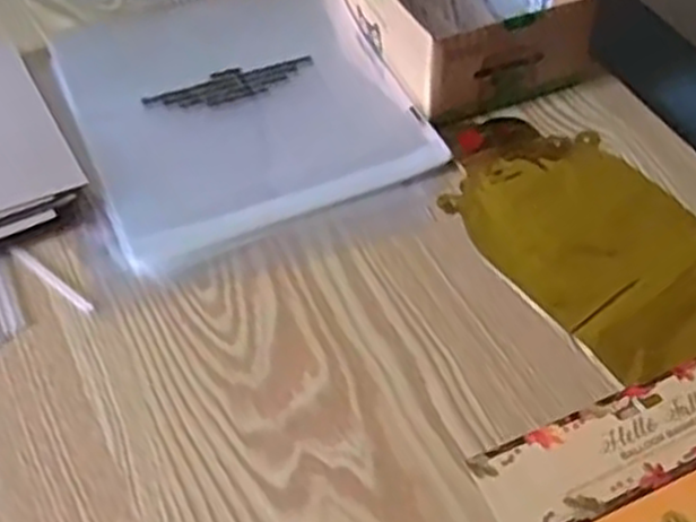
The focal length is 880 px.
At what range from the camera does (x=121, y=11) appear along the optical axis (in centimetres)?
70.4

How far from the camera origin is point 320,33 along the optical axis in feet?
2.21

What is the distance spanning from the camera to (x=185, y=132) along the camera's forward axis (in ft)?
1.94

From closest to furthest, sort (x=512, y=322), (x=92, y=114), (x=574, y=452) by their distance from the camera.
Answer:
(x=574, y=452)
(x=512, y=322)
(x=92, y=114)

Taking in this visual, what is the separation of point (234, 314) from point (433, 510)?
0.524ft

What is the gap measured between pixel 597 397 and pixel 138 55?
0.40 m

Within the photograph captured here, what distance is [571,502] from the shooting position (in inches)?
16.19

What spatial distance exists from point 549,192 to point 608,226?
44mm

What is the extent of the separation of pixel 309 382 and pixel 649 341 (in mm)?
186

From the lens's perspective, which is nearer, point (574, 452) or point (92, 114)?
point (574, 452)

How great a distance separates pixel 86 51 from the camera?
0.65 m

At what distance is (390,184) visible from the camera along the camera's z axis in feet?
1.85

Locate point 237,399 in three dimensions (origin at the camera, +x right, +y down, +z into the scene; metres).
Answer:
(-0.054, 0.072, 0.464)

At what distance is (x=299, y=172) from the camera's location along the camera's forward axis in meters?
0.57

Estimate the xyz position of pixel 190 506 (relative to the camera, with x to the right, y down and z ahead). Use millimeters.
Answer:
(-72, 117, 427)

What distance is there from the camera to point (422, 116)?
581 millimetres

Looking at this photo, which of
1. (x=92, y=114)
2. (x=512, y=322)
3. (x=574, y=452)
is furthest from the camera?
(x=92, y=114)

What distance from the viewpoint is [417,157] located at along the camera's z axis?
0.57 meters

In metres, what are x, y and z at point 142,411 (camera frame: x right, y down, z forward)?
(-0.100, 0.077, 0.463)

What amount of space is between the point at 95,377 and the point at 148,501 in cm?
8.0

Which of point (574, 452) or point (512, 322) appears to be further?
point (512, 322)

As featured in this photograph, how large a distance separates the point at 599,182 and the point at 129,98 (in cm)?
31.4
